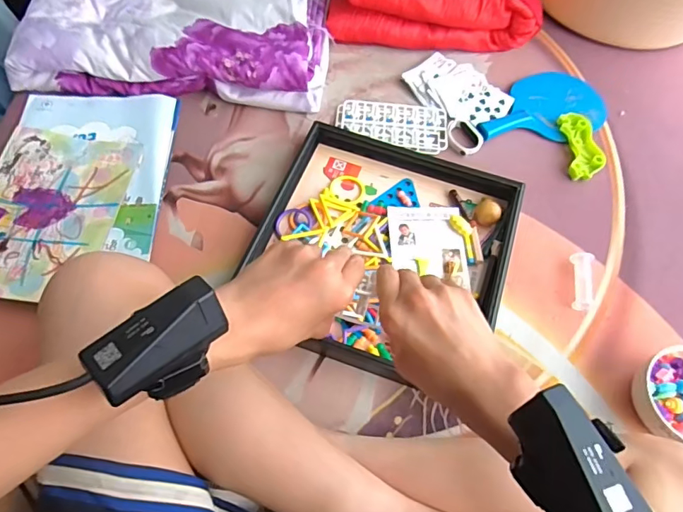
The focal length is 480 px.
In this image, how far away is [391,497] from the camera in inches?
16.59

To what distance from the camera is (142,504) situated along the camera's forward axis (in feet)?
1.178

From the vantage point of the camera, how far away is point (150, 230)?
0.601m

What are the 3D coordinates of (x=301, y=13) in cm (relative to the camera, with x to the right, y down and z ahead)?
(-6.2, -37.4, 74.1)

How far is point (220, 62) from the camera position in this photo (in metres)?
0.663

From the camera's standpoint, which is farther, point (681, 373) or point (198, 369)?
point (681, 373)

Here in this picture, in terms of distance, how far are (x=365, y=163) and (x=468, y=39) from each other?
287mm

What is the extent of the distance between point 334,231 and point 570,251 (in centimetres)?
30.7

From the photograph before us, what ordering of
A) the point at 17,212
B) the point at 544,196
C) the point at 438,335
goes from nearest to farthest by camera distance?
1. the point at 438,335
2. the point at 17,212
3. the point at 544,196

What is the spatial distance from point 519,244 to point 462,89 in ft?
0.874

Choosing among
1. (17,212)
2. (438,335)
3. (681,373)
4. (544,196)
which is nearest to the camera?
(438,335)

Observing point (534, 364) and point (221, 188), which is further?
point (221, 188)

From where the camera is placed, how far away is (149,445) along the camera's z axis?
38.3cm

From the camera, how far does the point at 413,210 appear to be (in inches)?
24.71

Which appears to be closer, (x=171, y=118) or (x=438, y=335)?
(x=438, y=335)

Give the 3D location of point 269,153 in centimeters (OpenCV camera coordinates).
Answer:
(-10.2, -14.5, 68.1)

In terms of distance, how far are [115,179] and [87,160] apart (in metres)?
0.048

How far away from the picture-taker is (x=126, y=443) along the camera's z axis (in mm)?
371

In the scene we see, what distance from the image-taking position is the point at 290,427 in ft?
1.375

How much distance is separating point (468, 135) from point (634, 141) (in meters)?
0.257

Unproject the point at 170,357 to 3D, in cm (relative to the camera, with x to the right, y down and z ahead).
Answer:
(-8.8, 5.2, 24.8)

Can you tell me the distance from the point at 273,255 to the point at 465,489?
0.951 feet

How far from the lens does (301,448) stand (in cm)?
41.3
